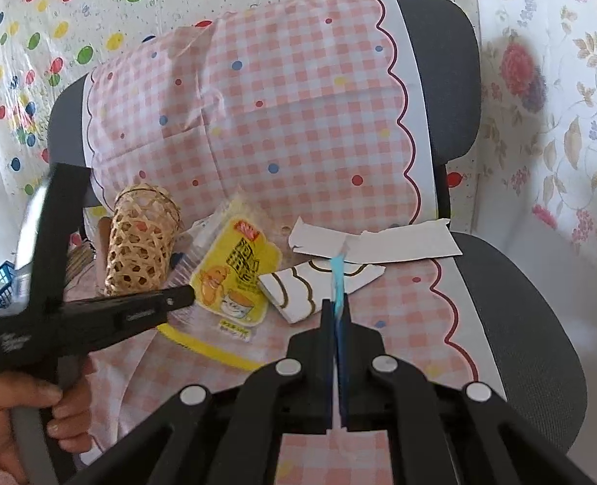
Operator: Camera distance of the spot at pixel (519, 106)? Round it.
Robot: about 42 centimeters
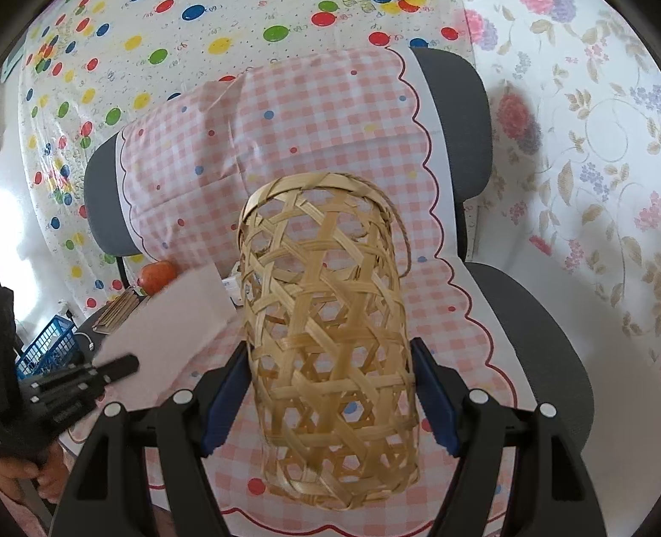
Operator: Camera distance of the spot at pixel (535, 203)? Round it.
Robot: about 42 centimeters
